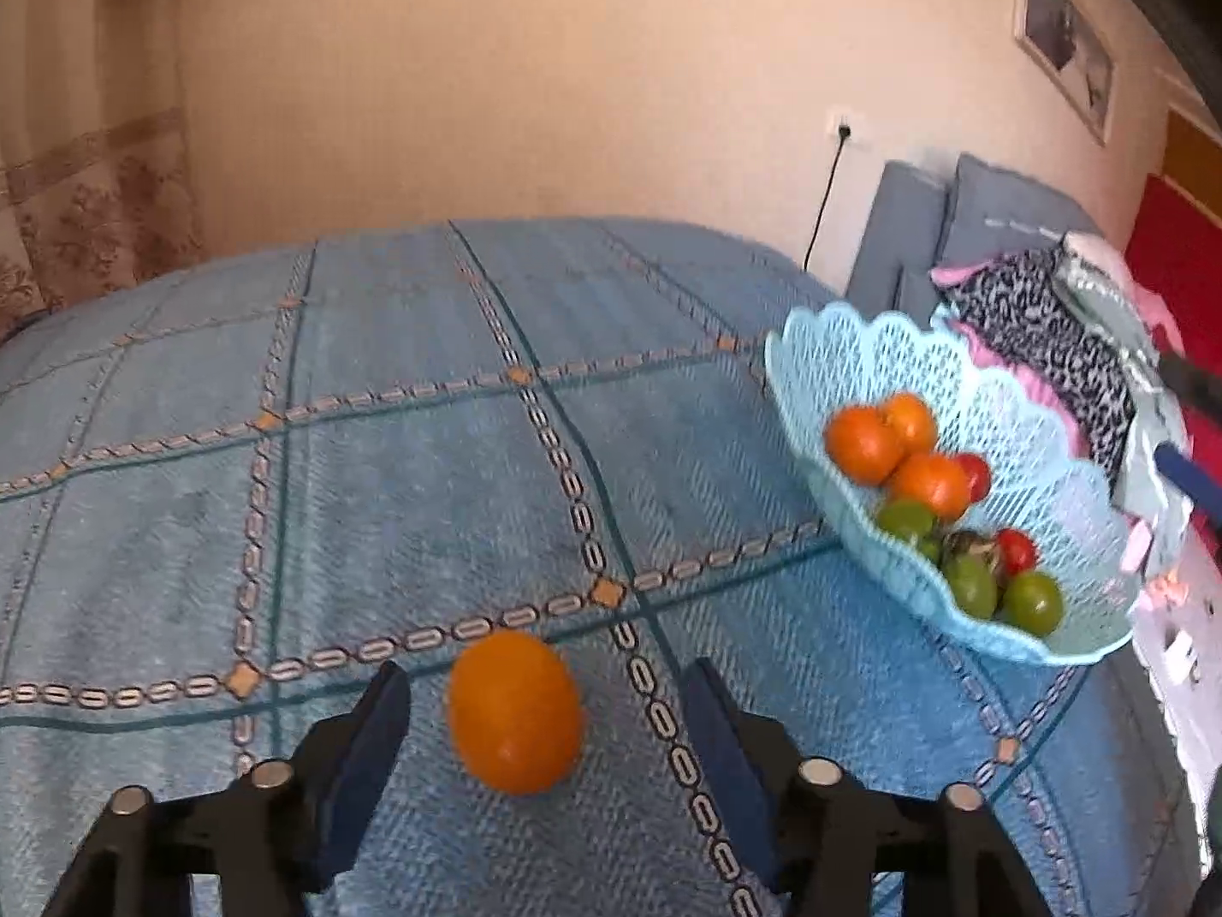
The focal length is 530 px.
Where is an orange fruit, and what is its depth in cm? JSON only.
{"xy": [515, 718], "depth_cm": 11.7}
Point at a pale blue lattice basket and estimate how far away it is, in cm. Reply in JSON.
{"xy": [833, 360], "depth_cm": 23.5}
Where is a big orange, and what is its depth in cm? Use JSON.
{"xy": [934, 479], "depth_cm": 17.4}
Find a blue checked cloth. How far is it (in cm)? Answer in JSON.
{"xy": [225, 487], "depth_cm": 19.2}
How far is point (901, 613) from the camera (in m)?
0.176
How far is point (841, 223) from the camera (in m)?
1.112
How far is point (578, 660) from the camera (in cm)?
16.1
